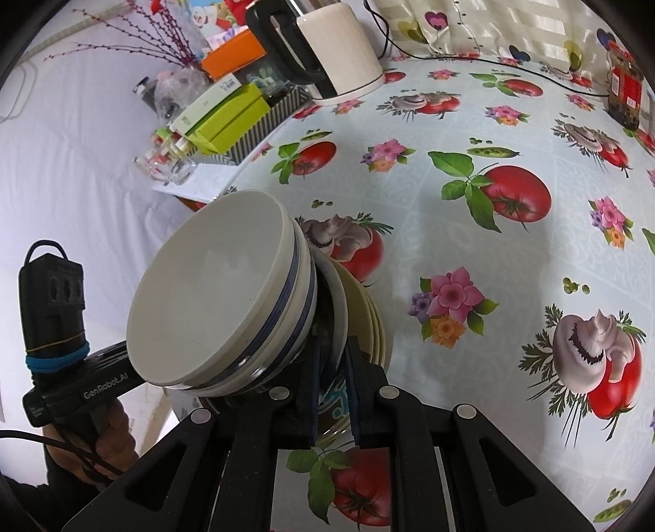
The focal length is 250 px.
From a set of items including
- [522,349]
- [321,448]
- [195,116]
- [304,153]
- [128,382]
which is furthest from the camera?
[195,116]

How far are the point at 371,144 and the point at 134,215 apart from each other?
39.91 inches

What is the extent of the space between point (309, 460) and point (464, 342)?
0.452 feet

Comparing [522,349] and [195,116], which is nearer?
[522,349]

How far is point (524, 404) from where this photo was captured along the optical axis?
104mm

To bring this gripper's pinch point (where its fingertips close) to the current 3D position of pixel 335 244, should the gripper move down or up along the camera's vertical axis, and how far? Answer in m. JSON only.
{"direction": "up", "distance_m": 0.066}

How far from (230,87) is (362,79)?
0.790 feet

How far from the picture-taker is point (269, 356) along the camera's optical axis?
0.10 metres

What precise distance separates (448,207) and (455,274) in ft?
0.20

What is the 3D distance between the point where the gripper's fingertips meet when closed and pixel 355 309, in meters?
0.03

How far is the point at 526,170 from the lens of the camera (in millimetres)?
162

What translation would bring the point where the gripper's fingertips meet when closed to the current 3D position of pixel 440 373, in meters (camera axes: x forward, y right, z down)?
(0.011, 0.071, 0.024)

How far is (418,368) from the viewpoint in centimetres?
14.8

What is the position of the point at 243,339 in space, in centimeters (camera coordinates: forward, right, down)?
(8.9, -3.1, 2.3)

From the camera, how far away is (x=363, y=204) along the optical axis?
9.01 inches

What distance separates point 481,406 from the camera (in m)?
0.12

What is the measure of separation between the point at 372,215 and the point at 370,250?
0.04m

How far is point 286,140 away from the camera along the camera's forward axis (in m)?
0.36

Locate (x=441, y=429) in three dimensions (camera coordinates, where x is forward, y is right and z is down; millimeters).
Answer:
(62, 36, 47)

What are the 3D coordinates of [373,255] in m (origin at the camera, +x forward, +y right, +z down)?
(0.201, 0.037, -0.018)

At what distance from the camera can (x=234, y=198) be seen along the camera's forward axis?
0.14 metres

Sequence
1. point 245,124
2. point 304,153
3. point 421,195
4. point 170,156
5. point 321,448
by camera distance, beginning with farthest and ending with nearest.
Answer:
1. point 170,156
2. point 245,124
3. point 304,153
4. point 421,195
5. point 321,448

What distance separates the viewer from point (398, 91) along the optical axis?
0.999ft

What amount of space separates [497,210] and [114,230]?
1185 millimetres

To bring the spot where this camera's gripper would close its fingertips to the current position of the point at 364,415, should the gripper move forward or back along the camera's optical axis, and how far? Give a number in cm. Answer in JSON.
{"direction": "back", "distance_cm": 6.0}

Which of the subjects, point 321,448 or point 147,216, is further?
point 147,216
